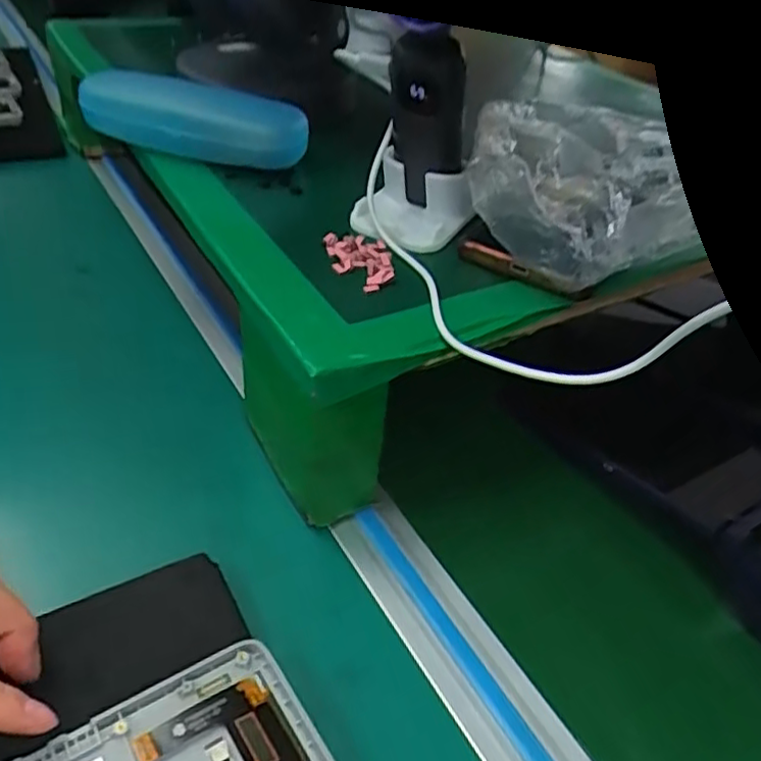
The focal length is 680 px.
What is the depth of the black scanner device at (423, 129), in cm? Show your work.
Endpoints: (424, 33), (424, 207)
Physical span: about 9.5 cm
Apparent span = 207 - 33 = 174 px
Depth = focal length * physical span / apparent span = 680 * 9.5 / 174 = 37.1 cm
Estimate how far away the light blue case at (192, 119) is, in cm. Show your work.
Endpoints: (78, 96), (308, 145)
Physical span: about 16.1 cm
Apparent span = sqrt((308 - 78)^2 + (145 - 96)^2) = 235 px
Depth = focal length * physical span / apparent span = 680 * 16.1 / 235 = 46.6 cm
